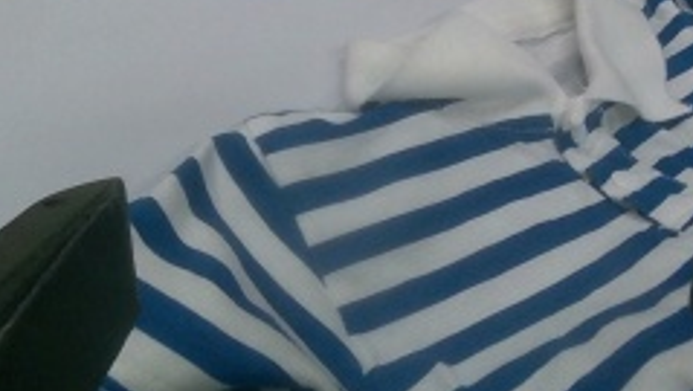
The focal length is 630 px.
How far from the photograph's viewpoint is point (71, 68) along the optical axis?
0.200 meters

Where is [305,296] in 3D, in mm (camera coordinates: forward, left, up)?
(164, 10, -26)

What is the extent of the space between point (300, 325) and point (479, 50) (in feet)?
0.407

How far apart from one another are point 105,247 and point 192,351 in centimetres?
6.3

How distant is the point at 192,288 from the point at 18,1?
0.432ft

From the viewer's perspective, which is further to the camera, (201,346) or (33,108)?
(33,108)

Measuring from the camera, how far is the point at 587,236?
0.644 feet

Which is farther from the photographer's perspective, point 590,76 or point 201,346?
point 590,76

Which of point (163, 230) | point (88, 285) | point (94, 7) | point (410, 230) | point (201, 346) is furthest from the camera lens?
point (94, 7)

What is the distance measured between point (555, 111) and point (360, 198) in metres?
0.084

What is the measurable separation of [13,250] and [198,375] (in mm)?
76

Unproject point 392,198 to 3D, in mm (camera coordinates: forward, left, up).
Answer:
(192, -14, -1)

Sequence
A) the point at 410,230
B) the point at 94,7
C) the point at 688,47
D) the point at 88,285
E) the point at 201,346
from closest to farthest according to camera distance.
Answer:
1. the point at 88,285
2. the point at 201,346
3. the point at 410,230
4. the point at 94,7
5. the point at 688,47

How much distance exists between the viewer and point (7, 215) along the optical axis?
167mm

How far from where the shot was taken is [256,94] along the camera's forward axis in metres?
0.208

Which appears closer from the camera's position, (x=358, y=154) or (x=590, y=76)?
(x=358, y=154)

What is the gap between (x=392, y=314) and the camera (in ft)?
0.555

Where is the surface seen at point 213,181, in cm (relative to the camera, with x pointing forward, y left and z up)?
(18.0, 3.8, 0.4)

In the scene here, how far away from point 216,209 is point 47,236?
0.321ft

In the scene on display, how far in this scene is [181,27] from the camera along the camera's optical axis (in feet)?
0.722

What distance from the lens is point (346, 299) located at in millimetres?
169

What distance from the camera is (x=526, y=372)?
0.543 ft

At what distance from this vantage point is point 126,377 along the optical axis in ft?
0.458
